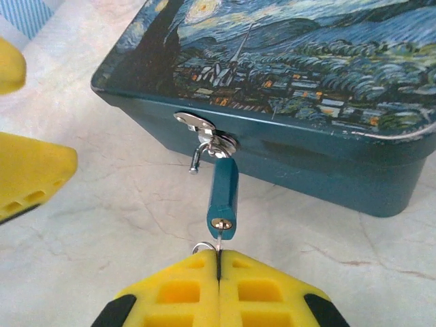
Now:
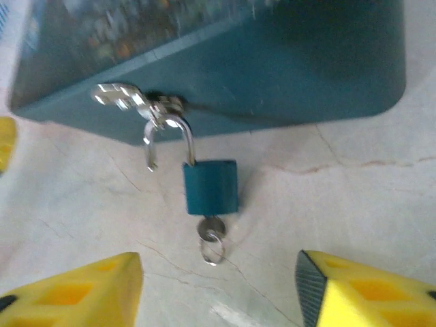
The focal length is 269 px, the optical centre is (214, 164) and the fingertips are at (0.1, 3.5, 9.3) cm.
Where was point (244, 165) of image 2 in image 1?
[285, 239]
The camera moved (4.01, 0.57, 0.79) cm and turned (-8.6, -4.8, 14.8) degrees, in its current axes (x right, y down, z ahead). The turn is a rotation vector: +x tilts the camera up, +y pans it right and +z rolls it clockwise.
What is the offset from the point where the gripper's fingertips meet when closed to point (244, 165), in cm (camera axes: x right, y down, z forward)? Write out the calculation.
Match in image 1: (285, 239)
Lens distortion: small
With the camera's turn undone = (285, 239) rotated by (8.6, 4.8, -14.8) degrees = (319, 175)
Shift in x = 319 - 244 = 75 px
Pixels from centre = 319 - 214 = 105 px
Depth = (focal length × move right - pixels from centre × move ahead) / shift = (269 × 4.01 - 105 × 0.79) / 75 = (1078.69 - 82.95) / 75 = 995.74 / 75 = 13.3 cm
Right of the camera = (x - centre x) × depth / focal length = (244 - 214) × 13.3 / 269 = 1.5 cm
Down from the camera = (y - centre y) × depth / focal length = (165 - 164) × 13.3 / 269 = 0.0 cm
Offset = (right, down, depth) - fingertips = (1.5, 0.0, 13.3) - (0.1, 3.5, 9.3) = (1.4, -3.5, 4.0) cm
Between the fingers? no
